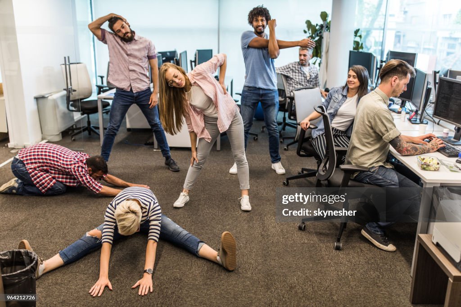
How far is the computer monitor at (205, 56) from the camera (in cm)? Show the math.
Endpoints: (195, 56), (212, 56)
True size ≈ 24.4 cm
Apparent size = 212 − 195 = 17 px
Focal length ≈ 420 px
Distance from the camera = focal length × true size / apparent size = 420 × 24.4 / 17 = 602.8 cm
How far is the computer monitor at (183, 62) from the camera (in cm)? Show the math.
Endpoints: (184, 50), (186, 72)
True size ≈ 29.0 cm
Apparent size = √((186 − 184)² + (72 − 50)²) = 22 px
Distance from the camera = focal length × true size / apparent size = 420 × 29.0 / 22 = 553.6 cm
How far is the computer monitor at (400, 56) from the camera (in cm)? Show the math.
Endpoints: (386, 55), (416, 60)
True size ≈ 30.5 cm
Apparent size = √((416 − 386)² + (60 − 55)²) = 30 px
Distance from the camera = focal length × true size / apparent size = 420 × 30.5 / 30 = 427.0 cm
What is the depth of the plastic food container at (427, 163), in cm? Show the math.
Endpoints: (417, 163), (439, 163)
True size ≈ 12.9 cm
Apparent size = 439 − 417 = 22 px
Distance from the camera = focal length × true size / apparent size = 420 × 12.9 / 22 = 246.3 cm
